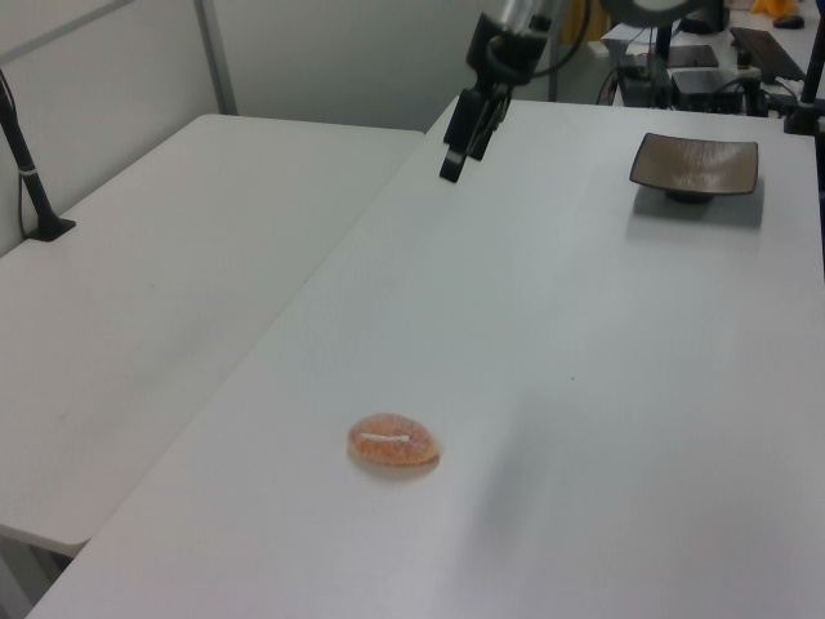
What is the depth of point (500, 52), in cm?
80.4
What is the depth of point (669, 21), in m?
0.701
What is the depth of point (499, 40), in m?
0.804
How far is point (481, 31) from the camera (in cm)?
81.2
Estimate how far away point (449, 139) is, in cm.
82.8
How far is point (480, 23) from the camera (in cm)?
81.6
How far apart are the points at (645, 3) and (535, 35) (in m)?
0.147
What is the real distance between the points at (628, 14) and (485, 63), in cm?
16.5
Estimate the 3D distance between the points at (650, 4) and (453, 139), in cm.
23.5
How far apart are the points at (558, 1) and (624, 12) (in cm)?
9.7
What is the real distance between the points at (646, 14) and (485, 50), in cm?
17.8
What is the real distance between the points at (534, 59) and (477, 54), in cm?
5.9
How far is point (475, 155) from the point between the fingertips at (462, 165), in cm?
4.3
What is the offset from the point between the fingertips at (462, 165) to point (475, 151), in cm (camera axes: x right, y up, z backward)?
1.8, 2.3, -3.2
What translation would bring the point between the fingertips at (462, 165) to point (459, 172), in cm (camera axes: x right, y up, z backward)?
-0.6, -1.6, 4.8
